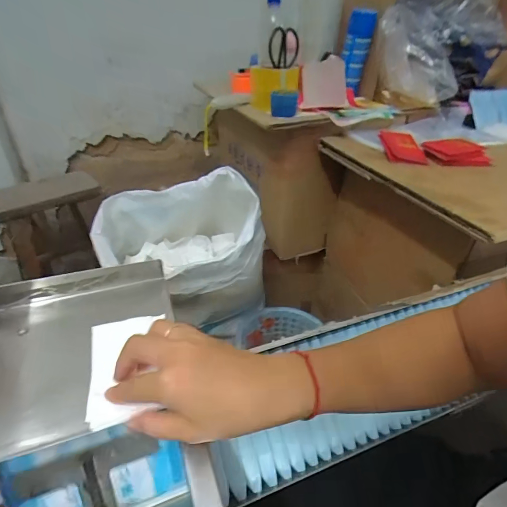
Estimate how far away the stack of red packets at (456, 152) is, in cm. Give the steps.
Edge pixels: (424, 152), (485, 152)
Real size ≈ 13.1 cm
Size in the image = 485 − 424 = 61 px
Focal length ≈ 340 px
Depth = focal length × real size / size in the image = 340 × 13.1 / 61 = 73.0 cm
